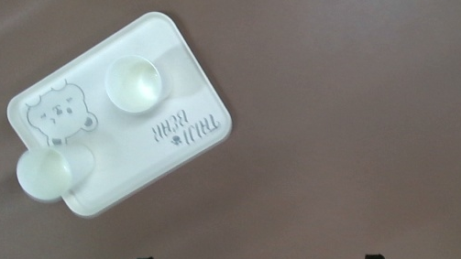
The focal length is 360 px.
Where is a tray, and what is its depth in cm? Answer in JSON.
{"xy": [67, 108], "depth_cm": 55.8}
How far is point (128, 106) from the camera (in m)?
0.543
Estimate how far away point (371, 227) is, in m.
0.583
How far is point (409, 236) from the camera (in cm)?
58.5
